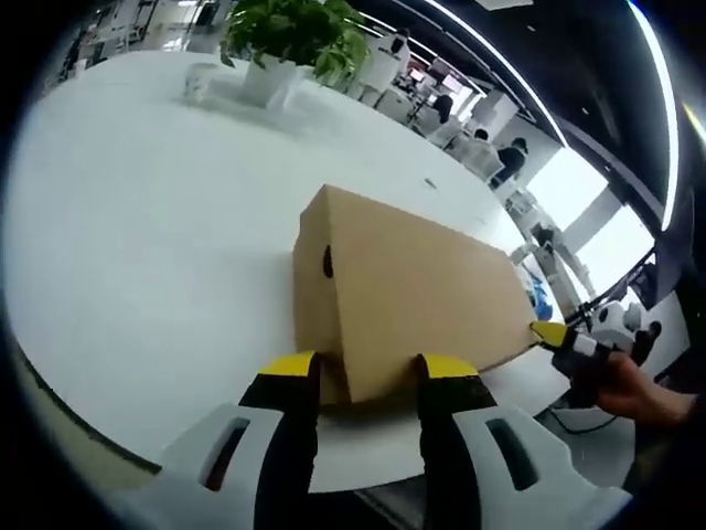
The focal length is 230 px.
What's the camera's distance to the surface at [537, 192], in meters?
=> 4.128 meters.
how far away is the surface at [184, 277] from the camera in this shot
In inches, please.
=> 6.2 inches.
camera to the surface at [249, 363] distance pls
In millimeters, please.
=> 150 millimeters.
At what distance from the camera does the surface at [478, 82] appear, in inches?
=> 190.9 inches.
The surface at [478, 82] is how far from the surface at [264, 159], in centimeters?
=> 762.8 centimeters.
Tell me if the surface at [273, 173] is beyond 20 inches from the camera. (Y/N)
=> N.
